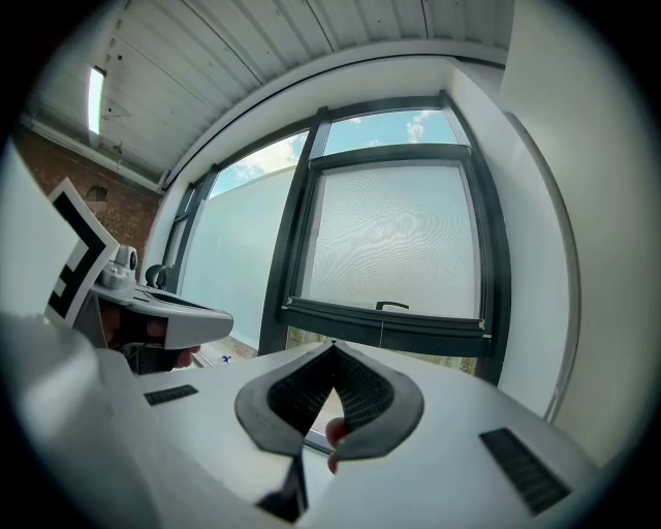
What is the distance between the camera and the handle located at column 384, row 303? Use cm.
57.5
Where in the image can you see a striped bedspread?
striped bedspread not found
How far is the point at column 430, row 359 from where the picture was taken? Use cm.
51.9
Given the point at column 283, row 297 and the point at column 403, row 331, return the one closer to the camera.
point at column 403, row 331
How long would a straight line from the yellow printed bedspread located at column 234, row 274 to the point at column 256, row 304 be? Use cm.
not visible
